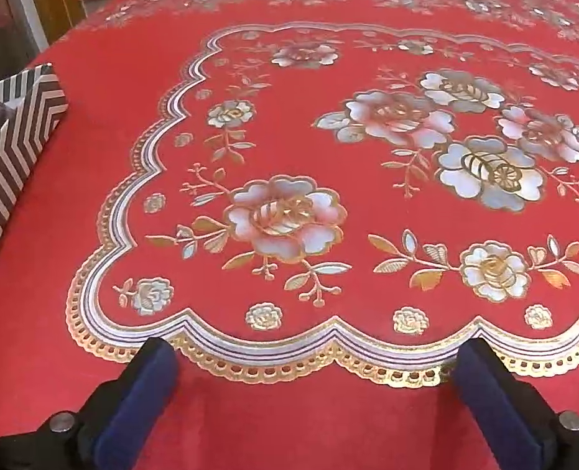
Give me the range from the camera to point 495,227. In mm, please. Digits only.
145
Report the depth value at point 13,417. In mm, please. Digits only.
104
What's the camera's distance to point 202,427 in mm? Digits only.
105
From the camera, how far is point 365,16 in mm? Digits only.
293
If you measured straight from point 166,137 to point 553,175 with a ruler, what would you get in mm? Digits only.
208
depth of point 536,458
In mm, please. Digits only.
55
